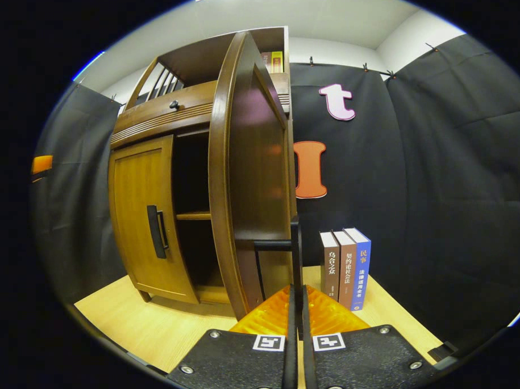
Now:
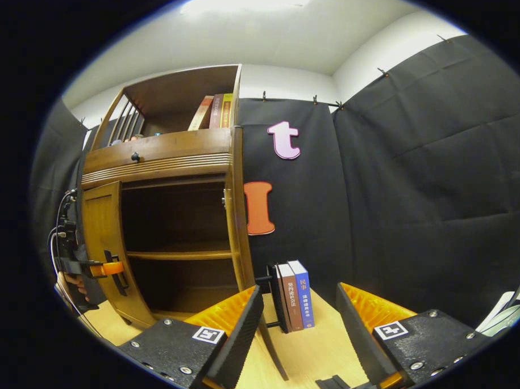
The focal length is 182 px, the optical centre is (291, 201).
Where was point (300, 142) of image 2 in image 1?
[354, 105]
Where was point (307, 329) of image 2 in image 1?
[353, 310]
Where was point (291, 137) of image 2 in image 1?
[345, 99]
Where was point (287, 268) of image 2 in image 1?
[344, 236]
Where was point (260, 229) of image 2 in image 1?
[310, 192]
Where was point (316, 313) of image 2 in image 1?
[367, 294]
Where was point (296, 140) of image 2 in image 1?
[350, 102]
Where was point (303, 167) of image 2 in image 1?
[358, 131]
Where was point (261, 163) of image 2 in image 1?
[312, 123]
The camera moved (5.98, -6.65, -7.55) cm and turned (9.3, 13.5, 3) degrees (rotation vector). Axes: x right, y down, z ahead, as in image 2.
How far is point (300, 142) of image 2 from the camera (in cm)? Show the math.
Match in image 1: (354, 105)
Lens distortion: too large to triangulate
Depth by eye ≈ 113.8 cm
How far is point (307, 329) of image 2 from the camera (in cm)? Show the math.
Match in image 1: (353, 310)
Lens distortion: too large to triangulate
Depth by eye ≈ 50.7 cm
